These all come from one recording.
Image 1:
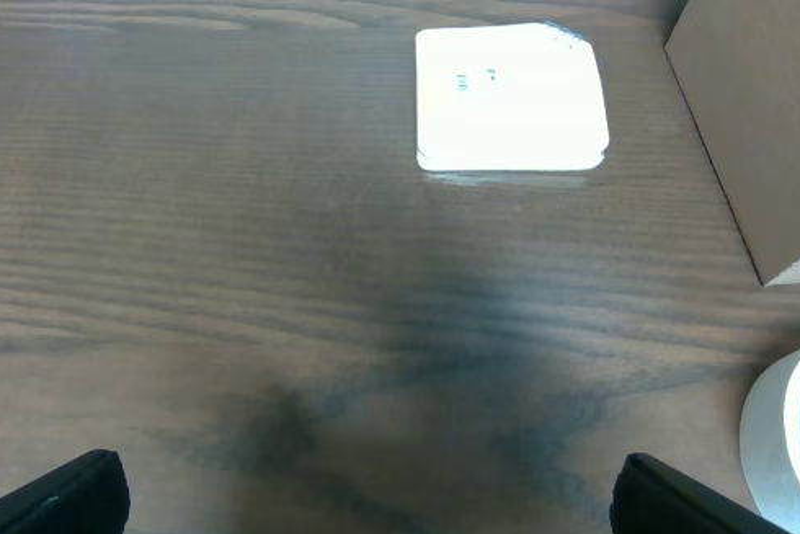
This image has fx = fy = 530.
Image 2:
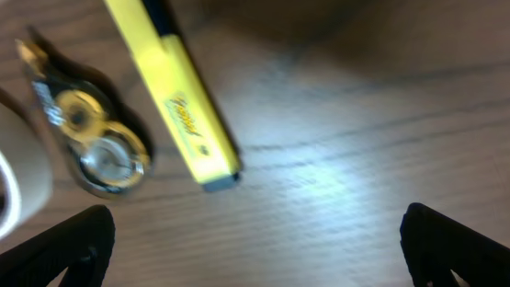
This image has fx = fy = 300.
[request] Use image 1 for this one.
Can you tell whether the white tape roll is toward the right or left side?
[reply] Right
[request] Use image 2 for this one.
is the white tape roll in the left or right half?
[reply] Left
